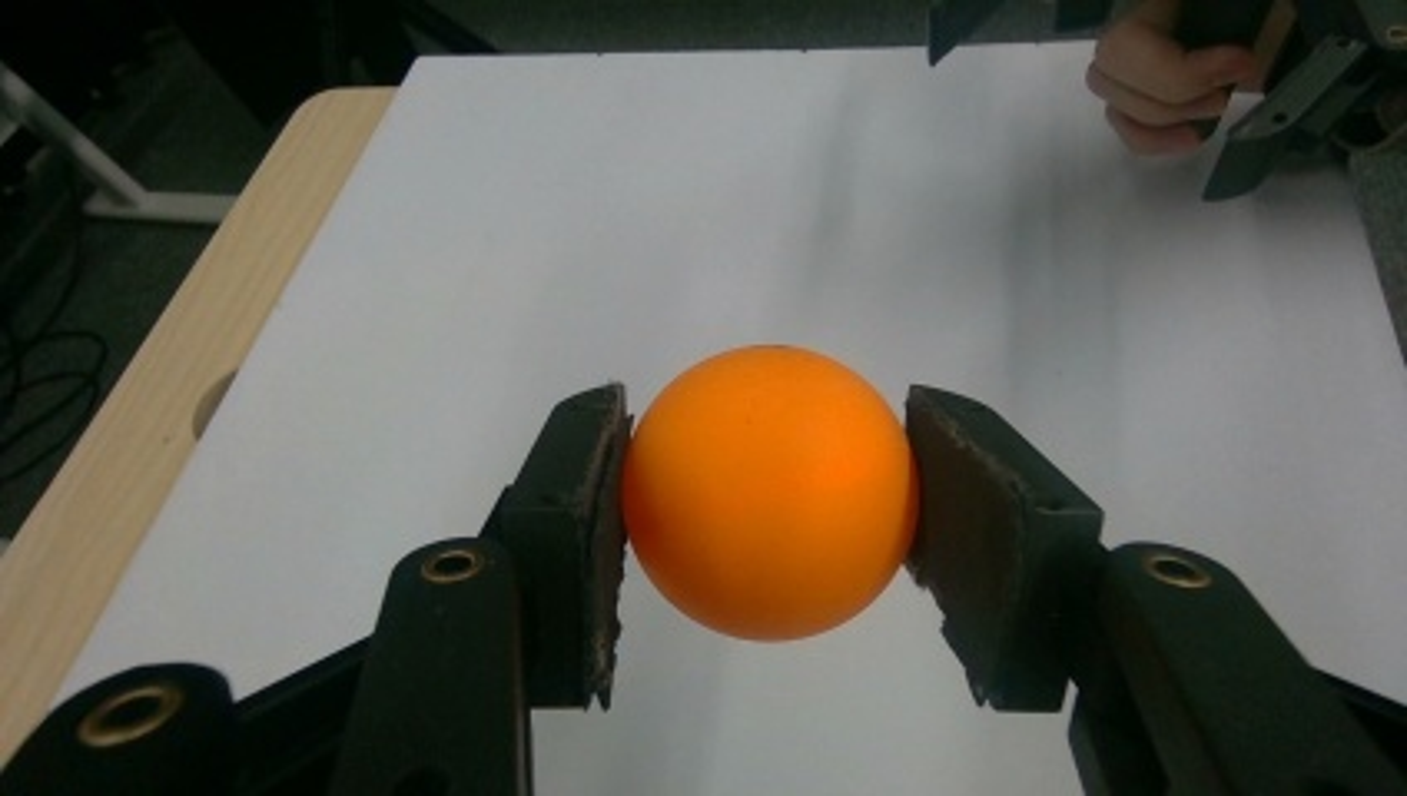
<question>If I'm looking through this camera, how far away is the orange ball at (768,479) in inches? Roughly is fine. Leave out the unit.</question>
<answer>3</answer>
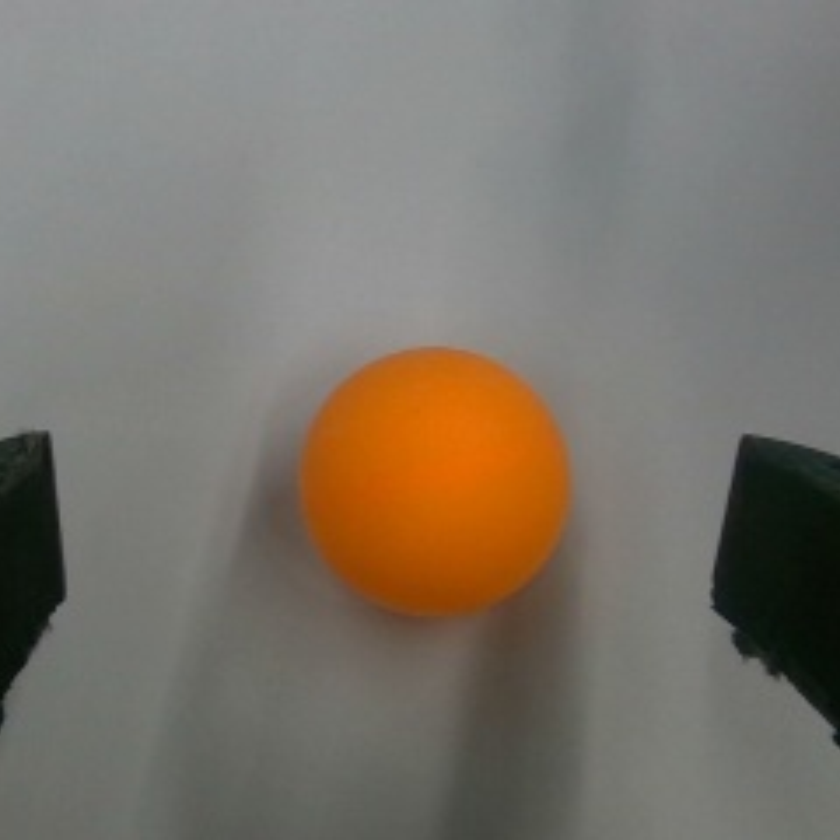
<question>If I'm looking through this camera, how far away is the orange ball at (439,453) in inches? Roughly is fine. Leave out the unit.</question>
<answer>4</answer>
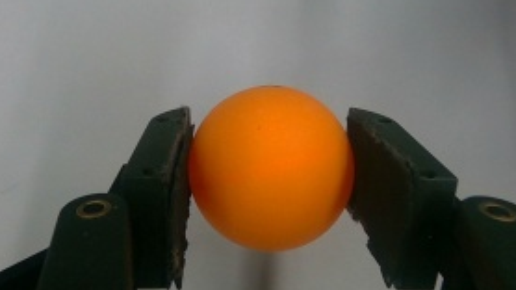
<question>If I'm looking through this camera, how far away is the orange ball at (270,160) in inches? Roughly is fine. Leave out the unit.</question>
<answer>3</answer>
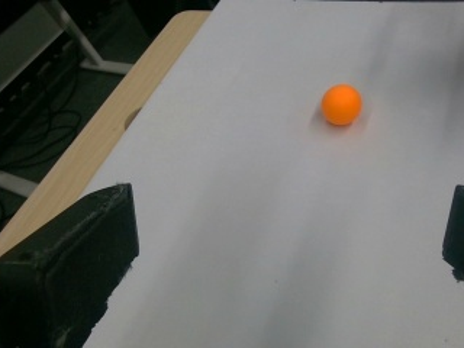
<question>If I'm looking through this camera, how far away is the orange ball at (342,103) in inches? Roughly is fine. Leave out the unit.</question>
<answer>12</answer>
